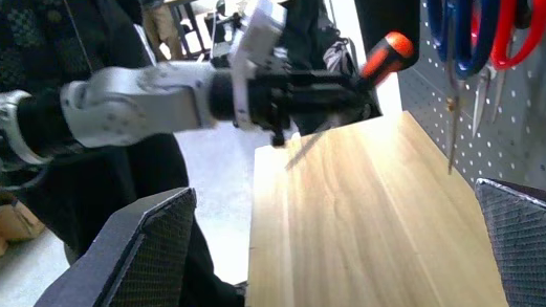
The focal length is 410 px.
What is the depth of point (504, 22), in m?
0.26
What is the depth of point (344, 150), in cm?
67.8
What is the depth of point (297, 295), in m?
0.43
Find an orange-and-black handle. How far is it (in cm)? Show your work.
Location: (394, 50)
Endpoints: (373, 48), (396, 71)
Span in pixels = sqrt((396 - 373)**2 + (71 - 48)**2) = 33 px
True span ~ 2.8 cm
Depth = focal length * true span / span in pixels = 410 * 2.8 / 33 = 34.8 cm
